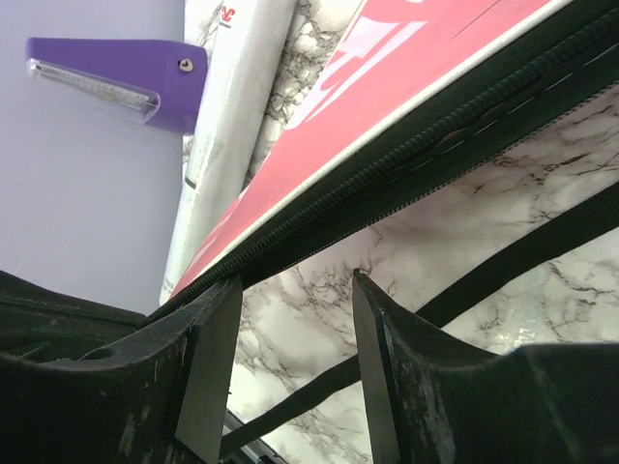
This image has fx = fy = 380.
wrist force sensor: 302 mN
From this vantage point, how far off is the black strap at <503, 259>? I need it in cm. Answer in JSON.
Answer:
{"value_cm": 22.5}
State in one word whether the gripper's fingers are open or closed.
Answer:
Open
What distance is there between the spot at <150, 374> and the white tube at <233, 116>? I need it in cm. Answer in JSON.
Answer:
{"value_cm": 34.9}
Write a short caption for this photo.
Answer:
Black gripper over a marbled surface
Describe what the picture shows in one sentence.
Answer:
Two black gripper fingers reach over a marbled surface with a black-edged pink and white item, a black strap, a white tube and a purple piece with a clear strip.
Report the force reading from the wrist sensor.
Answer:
302 mN
